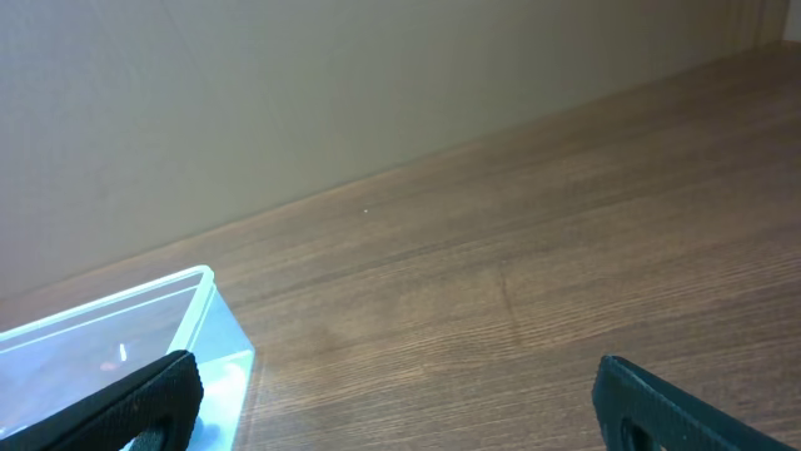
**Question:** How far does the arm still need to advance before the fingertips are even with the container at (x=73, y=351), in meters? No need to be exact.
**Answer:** 0.21 meters

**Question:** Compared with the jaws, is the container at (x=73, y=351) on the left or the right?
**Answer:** left

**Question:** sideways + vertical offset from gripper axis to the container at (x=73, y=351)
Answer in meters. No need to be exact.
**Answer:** 0.30 meters left / 0.19 meters down

